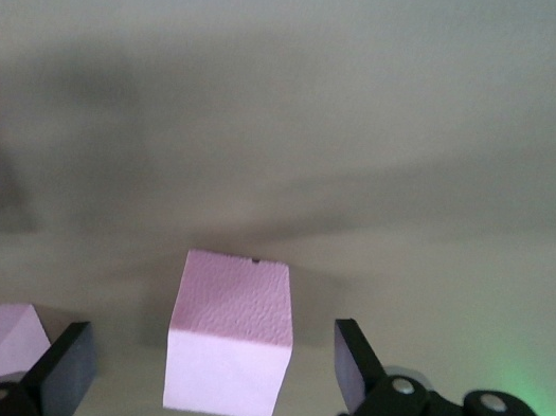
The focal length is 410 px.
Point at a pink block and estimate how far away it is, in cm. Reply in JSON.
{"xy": [231, 329], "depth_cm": 19.7}
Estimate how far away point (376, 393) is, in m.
0.10
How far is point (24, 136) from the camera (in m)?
0.21
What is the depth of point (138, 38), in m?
0.19
